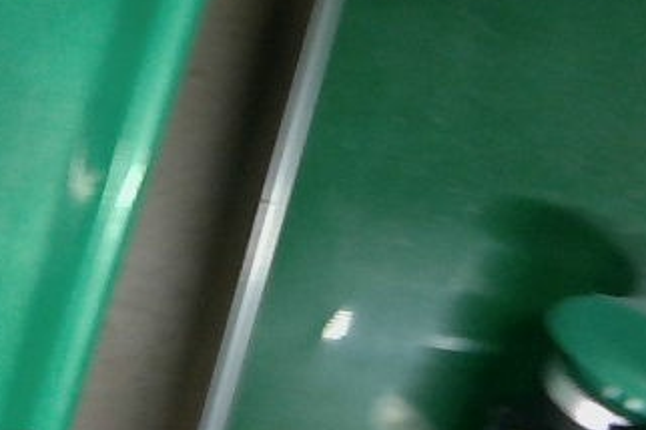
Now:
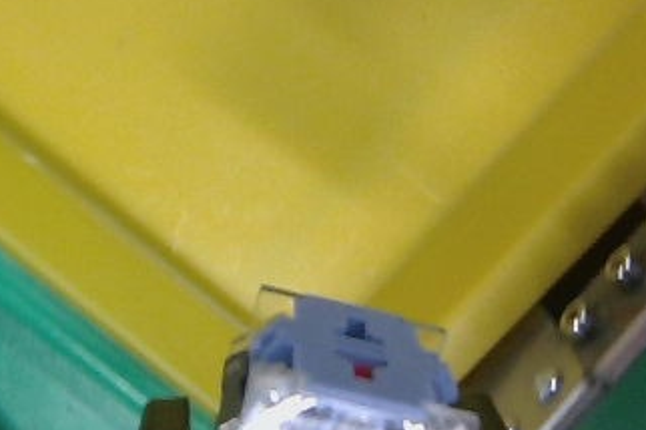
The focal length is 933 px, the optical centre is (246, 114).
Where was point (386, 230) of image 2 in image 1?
out of view
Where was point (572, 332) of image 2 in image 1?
out of view
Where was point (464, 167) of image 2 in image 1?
out of view
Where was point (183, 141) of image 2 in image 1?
out of view
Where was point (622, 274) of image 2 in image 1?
out of view
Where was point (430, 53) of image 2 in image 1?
out of view
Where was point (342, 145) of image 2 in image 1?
out of view
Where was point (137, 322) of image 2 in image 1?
out of view
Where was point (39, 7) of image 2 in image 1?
out of view
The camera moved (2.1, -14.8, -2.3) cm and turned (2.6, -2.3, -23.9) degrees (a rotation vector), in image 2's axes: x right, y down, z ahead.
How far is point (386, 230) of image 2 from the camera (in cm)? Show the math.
Match in image 1: out of view, so can't triangulate
Depth: about 26.5 cm
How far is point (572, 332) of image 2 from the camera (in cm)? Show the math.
Match in image 1: out of view, so can't triangulate
Depth: about 20.6 cm
